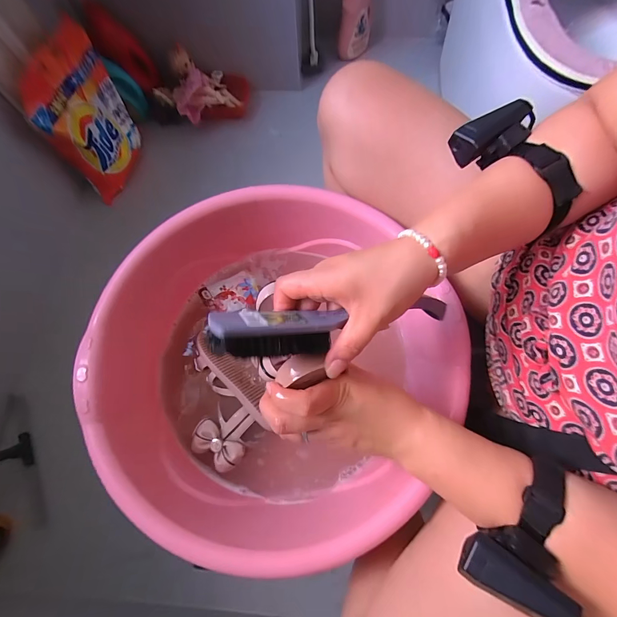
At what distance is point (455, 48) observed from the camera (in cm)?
105.5

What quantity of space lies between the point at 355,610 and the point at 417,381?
0.260m

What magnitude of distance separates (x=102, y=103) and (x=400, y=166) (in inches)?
38.47

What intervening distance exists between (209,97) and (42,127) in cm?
46.7

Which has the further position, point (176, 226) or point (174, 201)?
point (174, 201)

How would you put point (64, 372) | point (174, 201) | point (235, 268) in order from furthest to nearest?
1. point (174, 201)
2. point (64, 372)
3. point (235, 268)

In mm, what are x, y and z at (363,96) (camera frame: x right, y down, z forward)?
(68, -264, 408)

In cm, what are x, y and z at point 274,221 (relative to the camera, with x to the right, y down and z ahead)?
(-5.2, -13.3, 50.2)

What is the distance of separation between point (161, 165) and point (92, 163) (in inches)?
9.49

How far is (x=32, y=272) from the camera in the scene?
931mm

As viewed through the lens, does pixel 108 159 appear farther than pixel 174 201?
No

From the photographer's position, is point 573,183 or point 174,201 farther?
point 174,201

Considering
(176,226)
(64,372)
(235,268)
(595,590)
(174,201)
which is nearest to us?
(595,590)

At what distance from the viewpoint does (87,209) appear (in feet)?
3.281

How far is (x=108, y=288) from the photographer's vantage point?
16.43 inches

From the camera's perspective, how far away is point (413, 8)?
1.073 m

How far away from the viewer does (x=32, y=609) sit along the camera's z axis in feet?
2.258

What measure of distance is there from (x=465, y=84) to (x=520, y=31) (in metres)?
0.503

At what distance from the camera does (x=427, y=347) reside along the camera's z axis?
17.10 inches

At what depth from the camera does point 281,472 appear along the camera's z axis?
1.517 ft

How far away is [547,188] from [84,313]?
118.0cm

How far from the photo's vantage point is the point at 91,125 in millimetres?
905

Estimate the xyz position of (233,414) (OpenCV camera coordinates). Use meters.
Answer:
(-0.108, 0.153, 0.474)
